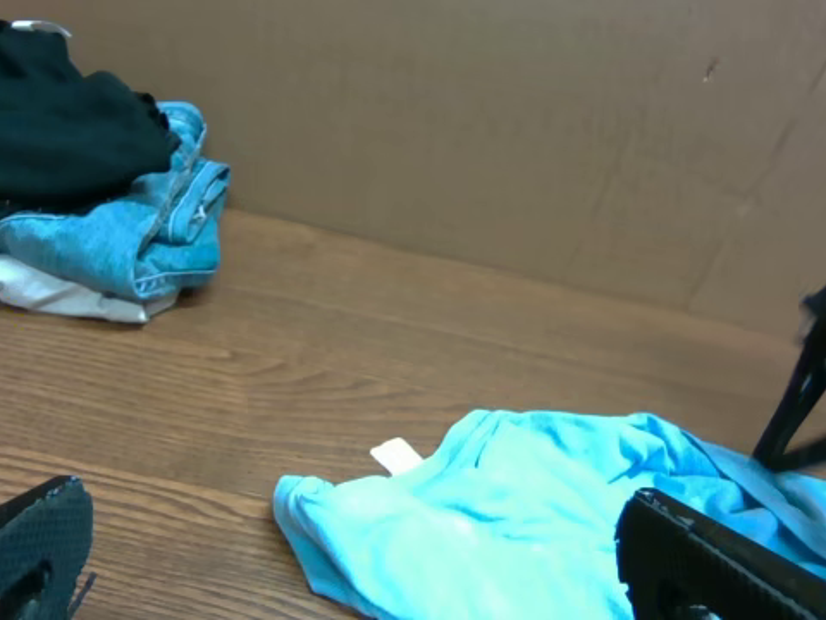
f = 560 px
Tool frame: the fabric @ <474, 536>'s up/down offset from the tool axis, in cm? Target offset 16 centimetres down.
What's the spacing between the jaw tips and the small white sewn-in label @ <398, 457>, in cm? Approximately 26 centimetres.
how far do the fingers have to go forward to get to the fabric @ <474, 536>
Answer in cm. About 14 centimetres.
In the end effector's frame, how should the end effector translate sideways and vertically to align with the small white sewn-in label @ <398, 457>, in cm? Move the gripper 2 centimetres right and 16 centimetres down.
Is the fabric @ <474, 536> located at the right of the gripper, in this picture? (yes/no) Yes.
